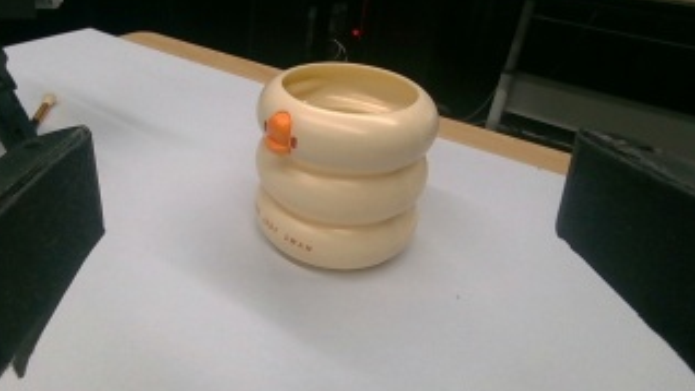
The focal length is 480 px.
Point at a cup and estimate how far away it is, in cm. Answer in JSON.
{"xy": [342, 164], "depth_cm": 23.8}
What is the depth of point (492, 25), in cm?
178.7
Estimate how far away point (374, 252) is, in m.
0.26
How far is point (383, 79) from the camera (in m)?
0.30
